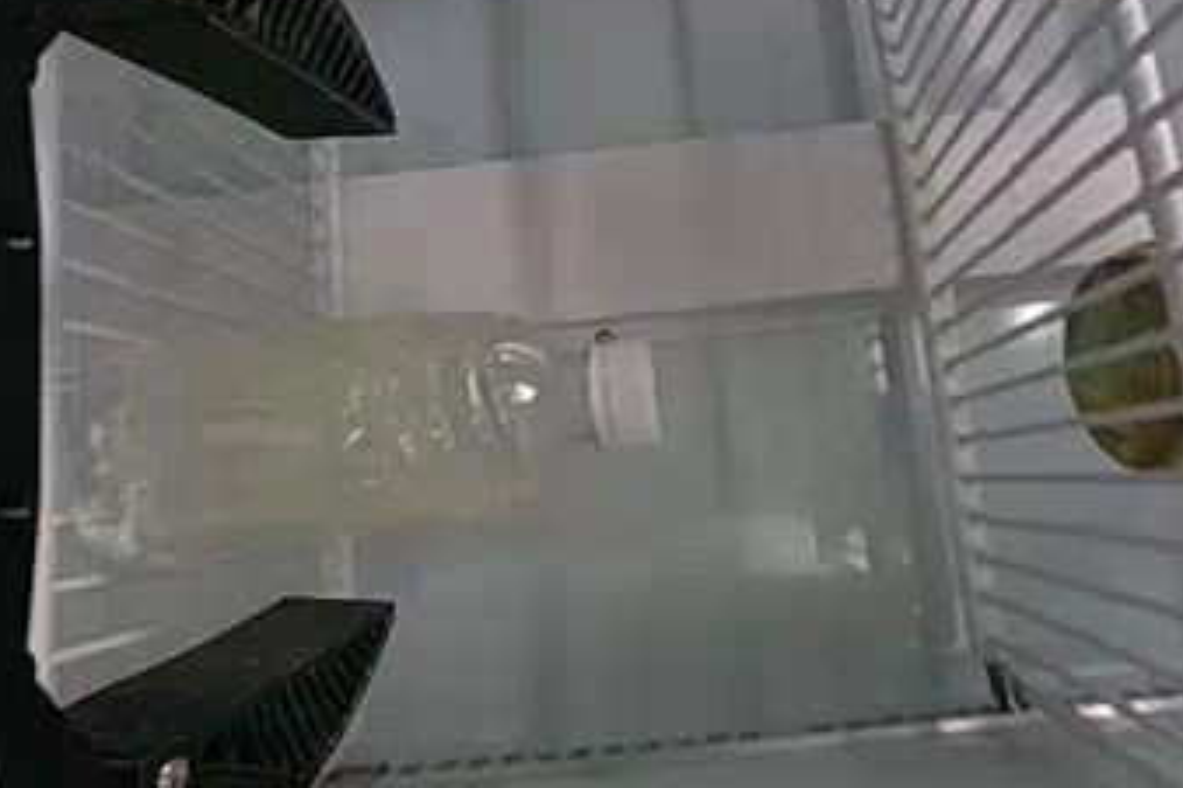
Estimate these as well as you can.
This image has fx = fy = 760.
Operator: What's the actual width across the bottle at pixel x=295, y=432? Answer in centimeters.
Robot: 5.7
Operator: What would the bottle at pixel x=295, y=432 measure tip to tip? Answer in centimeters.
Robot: 14.8
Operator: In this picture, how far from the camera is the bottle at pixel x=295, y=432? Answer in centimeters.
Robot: 19.8
